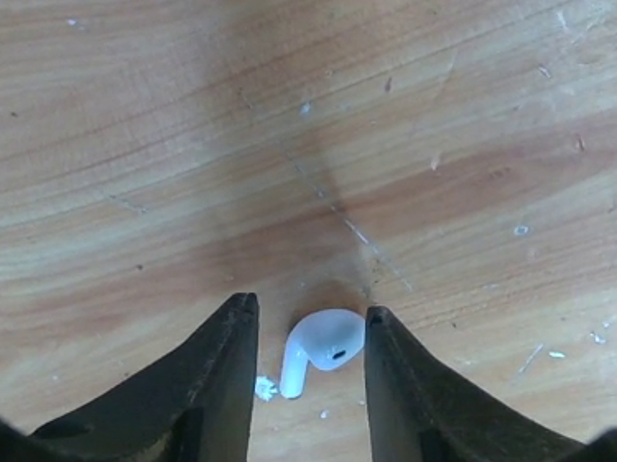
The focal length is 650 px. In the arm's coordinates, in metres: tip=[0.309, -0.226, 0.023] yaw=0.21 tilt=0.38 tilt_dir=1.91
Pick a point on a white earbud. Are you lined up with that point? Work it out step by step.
White earbud: pixel (326, 337)
Going straight down, the gripper lands at: (309, 289)
Offset right in the picture ≈ 0.006 m
Offset up in the picture ≈ -0.012 m
Picture right, in the arm's axes = (cos(yaw), sin(yaw)) = (cos(0.21), sin(0.21)) = (0.978, 0.208)
Picture up, in the arm's axes = (-sin(yaw), cos(yaw)) = (-0.208, 0.978)
Move = offset right * picture right + offset up * picture up = 0.006 * (0.978, 0.208) + (-0.012) * (-0.208, 0.978) = (0.008, -0.010) m
Target = tip + move = (0.309, -0.226) + (0.008, -0.010) = (0.317, -0.236) m
Distance to move = sqrt(0.008^2 + (-0.010)^2) = 0.013 m
Lined up (within 0.02 m)? 0.013 < 0.02, so yes
